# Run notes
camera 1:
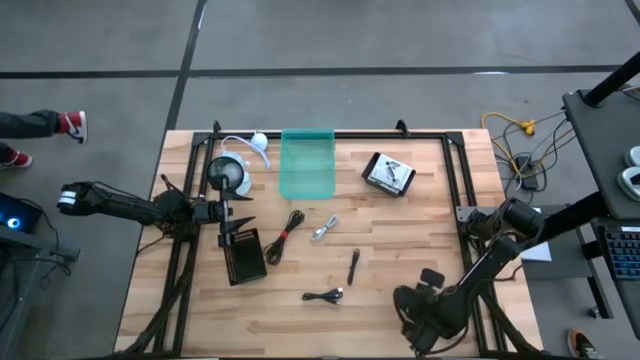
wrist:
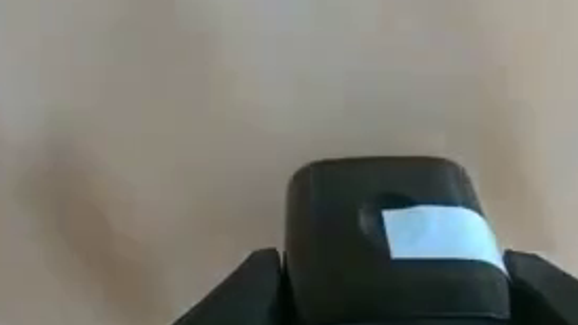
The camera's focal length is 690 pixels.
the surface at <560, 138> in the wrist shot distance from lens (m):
0.134
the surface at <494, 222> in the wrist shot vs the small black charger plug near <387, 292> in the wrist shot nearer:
small black charger plug near <387, 292> in the wrist shot
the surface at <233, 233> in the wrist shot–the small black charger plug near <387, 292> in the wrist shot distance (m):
0.049
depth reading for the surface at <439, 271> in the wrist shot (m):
0.092
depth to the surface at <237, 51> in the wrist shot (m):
0.127
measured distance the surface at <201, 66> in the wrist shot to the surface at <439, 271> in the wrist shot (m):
0.060
